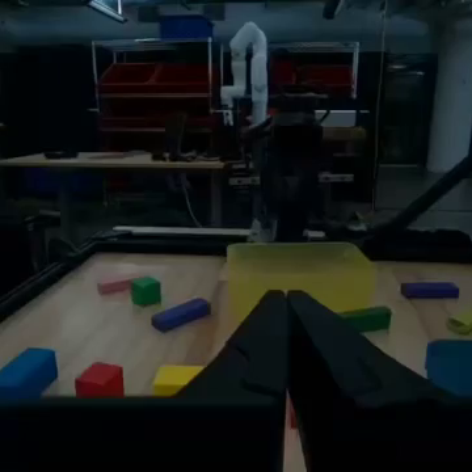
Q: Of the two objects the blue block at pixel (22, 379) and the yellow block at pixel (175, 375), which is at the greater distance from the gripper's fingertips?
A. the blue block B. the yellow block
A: A
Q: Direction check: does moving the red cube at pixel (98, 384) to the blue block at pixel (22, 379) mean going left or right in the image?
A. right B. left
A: B
